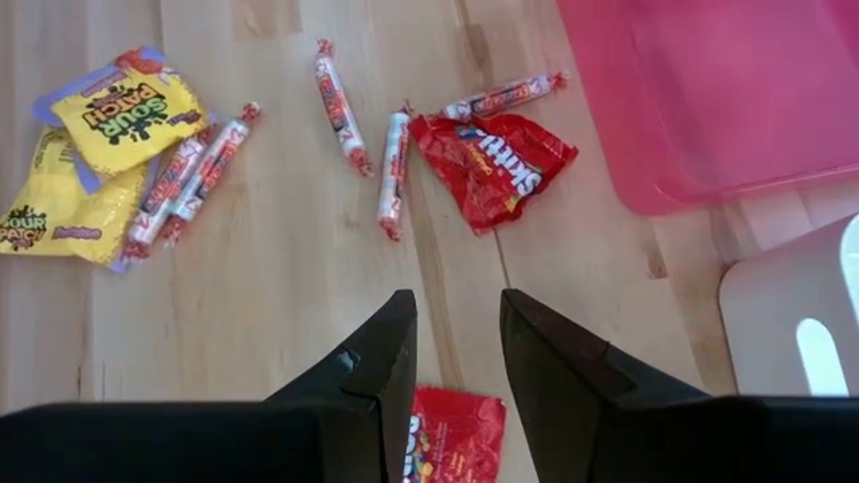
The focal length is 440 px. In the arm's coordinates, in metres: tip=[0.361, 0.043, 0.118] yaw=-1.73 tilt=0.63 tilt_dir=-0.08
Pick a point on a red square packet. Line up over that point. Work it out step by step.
Red square packet: at (450, 436)
Going straight down, the gripper lands at: (461, 337)
Offset right in the image ~ -0.007 m
Offset up in the image ~ -0.048 m
Image right, in the arm's axes = (cos(yaw), sin(yaw)) = (cos(-1.73), sin(-1.73)) = (-0.159, -0.987)
Image up, in the arm's axes = (-sin(yaw), cos(yaw)) = (0.987, -0.159)
Move = offset right * image right + offset up * image up = -0.007 * (-0.159, -0.987) + (-0.048) * (0.987, -0.159) = (-0.046, 0.015) m
Goal = tip + move = (0.361, 0.043) + (-0.046, 0.015) = (0.315, 0.058) m
Distance to move = sqrt((-0.046)**2 + 0.015**2) = 0.048 m
Lined up already (within 0.02 m)? 0.048 >= 0.02, so no
